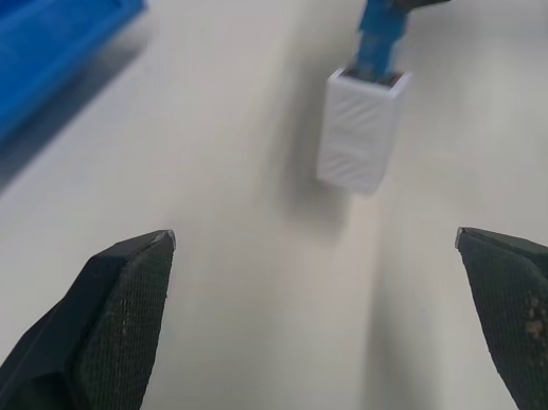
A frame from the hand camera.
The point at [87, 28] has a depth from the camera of 6 in.
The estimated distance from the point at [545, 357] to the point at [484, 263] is 1 in.
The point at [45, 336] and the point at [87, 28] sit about 6 in from each other.
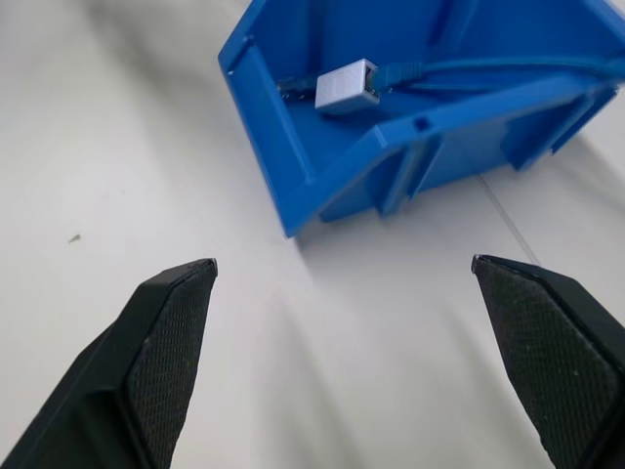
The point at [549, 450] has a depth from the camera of 3 in.
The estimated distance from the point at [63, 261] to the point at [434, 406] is 8 in.
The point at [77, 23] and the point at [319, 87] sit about 7 in from each other.
